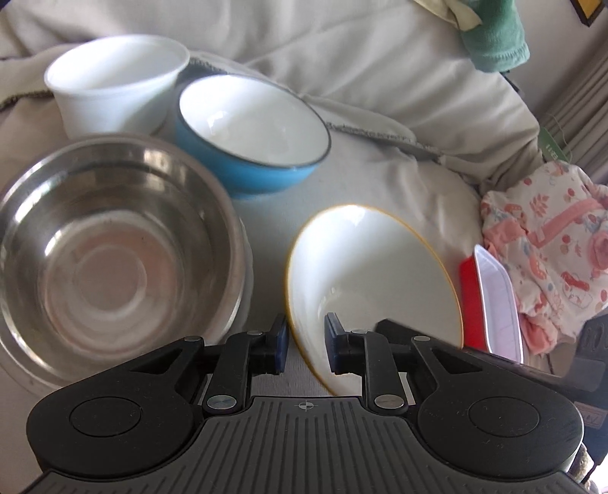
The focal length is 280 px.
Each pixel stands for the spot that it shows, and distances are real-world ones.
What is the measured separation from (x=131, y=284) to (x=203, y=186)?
0.081 meters

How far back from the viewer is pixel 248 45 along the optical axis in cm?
34.3

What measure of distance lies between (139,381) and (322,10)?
0.475 meters

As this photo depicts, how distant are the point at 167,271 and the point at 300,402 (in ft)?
0.484

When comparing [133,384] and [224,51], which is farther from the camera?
[224,51]

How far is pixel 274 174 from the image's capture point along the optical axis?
19.5 cm

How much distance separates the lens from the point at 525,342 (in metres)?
0.375

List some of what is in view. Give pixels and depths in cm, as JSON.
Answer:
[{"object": "yellow-rimmed plate", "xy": [374, 274], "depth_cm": 20.3}]

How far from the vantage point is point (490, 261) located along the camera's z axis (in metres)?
0.364

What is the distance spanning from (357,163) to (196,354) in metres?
0.342

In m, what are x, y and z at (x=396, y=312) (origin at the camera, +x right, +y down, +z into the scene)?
(0.068, 0.045, 0.200)

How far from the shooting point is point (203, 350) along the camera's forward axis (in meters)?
0.089

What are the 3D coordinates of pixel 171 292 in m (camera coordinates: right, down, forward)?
(-0.087, 0.026, 0.170)

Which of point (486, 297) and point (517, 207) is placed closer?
point (486, 297)

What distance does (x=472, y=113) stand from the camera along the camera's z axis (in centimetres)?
48.4

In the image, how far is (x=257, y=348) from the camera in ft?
0.319

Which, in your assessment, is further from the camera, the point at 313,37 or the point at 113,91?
the point at 313,37

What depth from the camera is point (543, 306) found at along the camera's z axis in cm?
37.6
